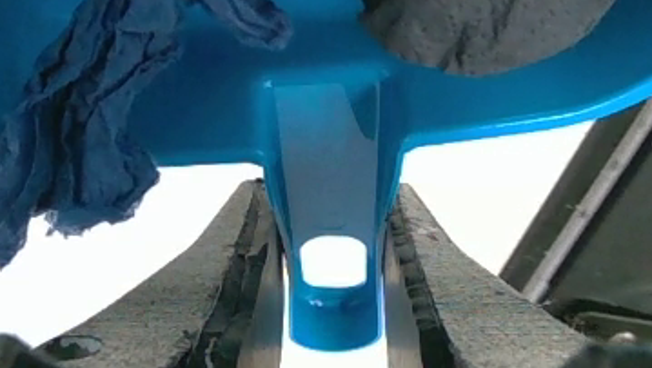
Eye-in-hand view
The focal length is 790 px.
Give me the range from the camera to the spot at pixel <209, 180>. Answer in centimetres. It's 33.8 cm away.
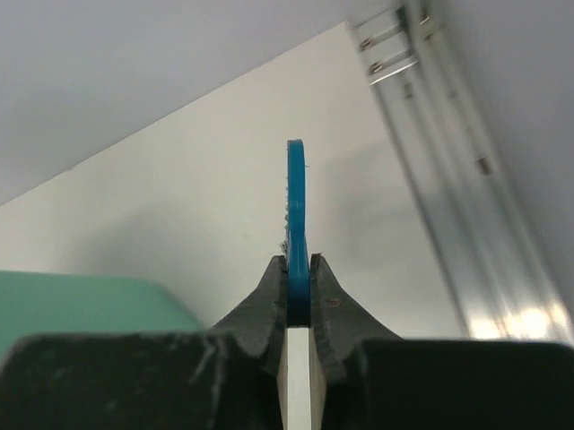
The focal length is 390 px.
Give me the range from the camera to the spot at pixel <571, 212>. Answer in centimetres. It's 22.9 cm away.
